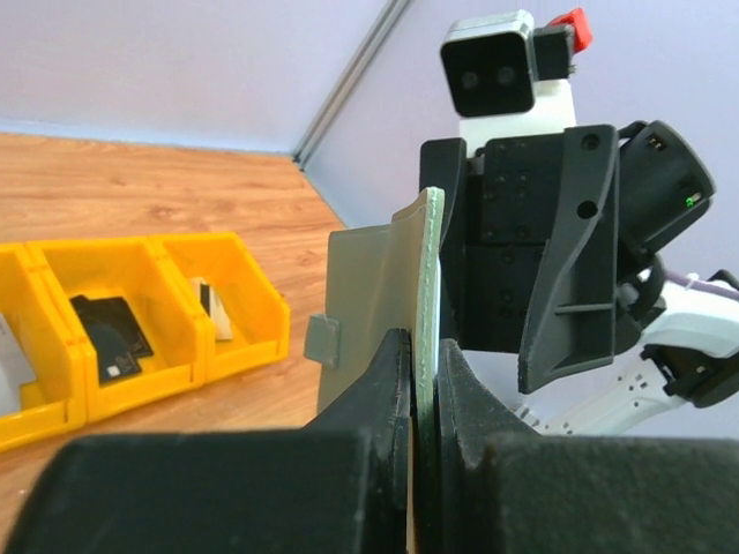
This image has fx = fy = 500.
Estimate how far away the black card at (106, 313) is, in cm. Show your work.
Actual size ≈ 8.8 cm
Endpoints: (79, 295), (147, 340)
Apparent size = √((147 - 79)² + (340 - 295)²) = 82 px
Depth = focal length · actual size / apparent size = 500 · 8.8 / 82 = 53.7 cm
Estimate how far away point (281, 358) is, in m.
0.642
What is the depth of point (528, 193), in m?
0.227
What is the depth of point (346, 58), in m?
0.998
